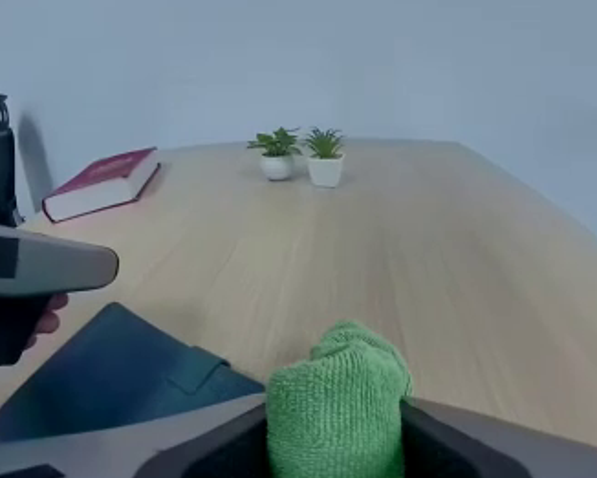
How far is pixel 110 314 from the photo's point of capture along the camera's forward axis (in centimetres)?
18.4

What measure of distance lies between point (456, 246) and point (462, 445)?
0.787ft

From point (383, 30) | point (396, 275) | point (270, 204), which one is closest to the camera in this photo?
point (396, 275)

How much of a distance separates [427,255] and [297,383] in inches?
8.21

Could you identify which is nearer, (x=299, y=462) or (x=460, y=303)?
(x=299, y=462)

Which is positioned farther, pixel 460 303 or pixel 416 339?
pixel 460 303

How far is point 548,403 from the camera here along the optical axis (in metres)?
0.104

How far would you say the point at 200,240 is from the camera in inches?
12.37

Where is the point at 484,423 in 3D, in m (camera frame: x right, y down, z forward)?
(0.057, 0.058, 0.064)

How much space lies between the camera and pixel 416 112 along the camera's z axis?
77.2 centimetres

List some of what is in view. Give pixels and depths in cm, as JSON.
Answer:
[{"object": "cloth", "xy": [337, 423], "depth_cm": 7.4}]

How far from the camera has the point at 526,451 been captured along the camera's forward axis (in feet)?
0.151

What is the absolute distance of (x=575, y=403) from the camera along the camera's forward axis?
0.320ft

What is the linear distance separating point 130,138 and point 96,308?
1026 mm

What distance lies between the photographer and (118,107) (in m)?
0.961

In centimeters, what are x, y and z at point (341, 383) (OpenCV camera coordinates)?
(1.3, 4.5, 7.9)

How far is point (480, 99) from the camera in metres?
0.705
